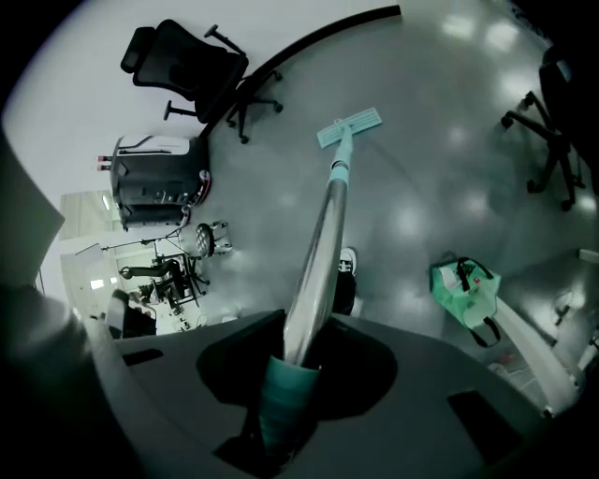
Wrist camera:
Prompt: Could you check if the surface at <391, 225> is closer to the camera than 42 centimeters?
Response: no

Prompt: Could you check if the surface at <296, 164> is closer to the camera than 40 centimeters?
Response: no

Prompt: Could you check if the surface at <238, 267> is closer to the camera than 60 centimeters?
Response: no

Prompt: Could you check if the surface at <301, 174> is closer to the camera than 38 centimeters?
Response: no

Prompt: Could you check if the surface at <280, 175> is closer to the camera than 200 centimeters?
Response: yes

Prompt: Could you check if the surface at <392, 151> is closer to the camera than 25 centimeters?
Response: no

